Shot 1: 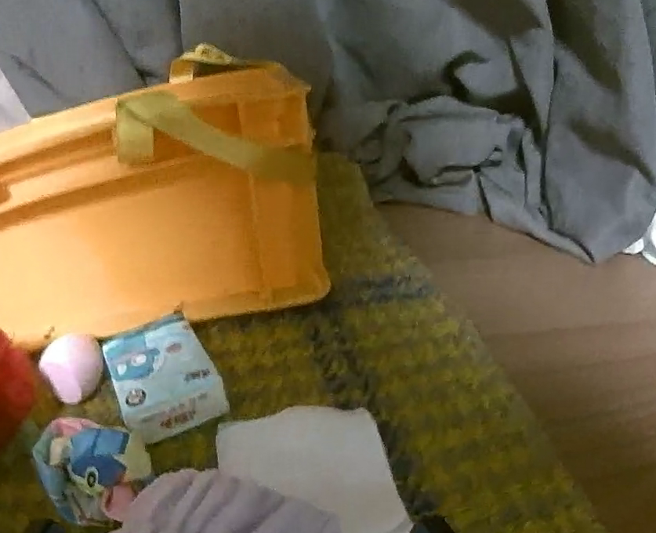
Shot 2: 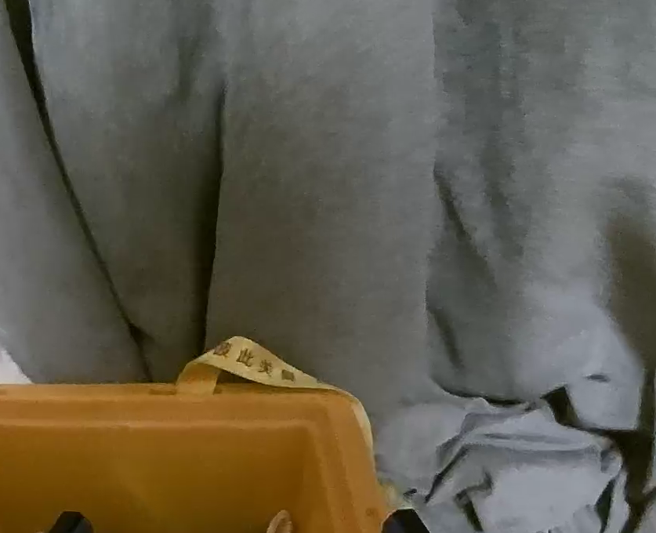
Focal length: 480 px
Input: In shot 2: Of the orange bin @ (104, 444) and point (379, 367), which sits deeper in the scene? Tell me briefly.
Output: That's point (379, 367).
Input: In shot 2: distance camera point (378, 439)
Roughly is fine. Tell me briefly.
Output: Maybe 33 cm.
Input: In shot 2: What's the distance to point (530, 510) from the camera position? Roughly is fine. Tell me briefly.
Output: Depth: 29 cm.
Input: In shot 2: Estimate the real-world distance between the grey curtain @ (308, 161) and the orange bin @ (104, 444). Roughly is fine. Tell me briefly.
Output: Best guess: 18 cm.
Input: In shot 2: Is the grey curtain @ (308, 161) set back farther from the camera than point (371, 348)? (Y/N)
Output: N.
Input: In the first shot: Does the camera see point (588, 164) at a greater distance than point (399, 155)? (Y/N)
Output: N.
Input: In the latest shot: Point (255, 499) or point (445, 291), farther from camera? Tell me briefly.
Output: Point (445, 291), it's more distant.
